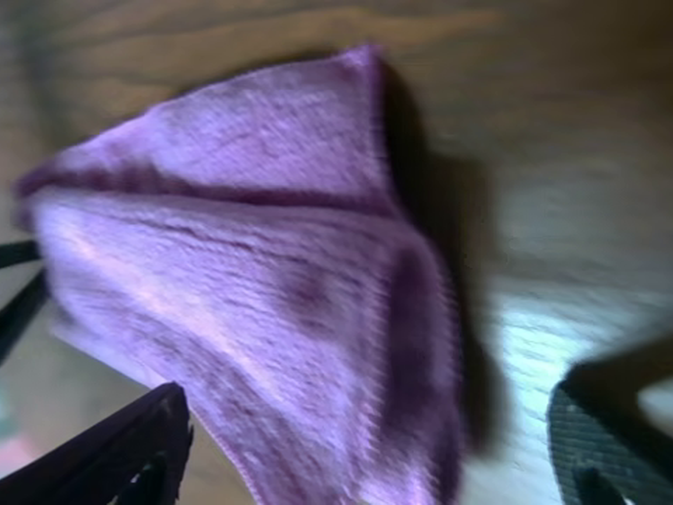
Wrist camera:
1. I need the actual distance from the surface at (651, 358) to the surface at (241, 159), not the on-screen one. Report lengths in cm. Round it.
11 cm.
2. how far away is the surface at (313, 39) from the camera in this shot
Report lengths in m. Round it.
0.11 m.
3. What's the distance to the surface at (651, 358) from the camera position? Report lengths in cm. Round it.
8 cm.
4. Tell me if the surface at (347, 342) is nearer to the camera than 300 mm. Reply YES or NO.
YES.
